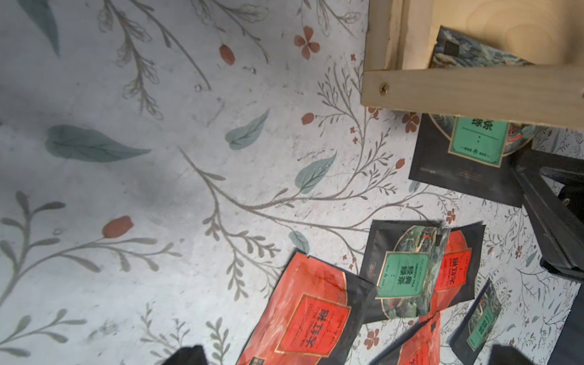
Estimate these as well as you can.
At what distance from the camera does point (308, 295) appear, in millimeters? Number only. 193
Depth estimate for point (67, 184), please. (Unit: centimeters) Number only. 13.1
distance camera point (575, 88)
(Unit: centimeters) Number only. 8.4
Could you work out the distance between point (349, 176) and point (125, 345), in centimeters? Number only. 14.2
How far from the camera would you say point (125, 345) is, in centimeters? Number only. 15.4
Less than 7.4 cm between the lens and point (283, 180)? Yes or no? No.
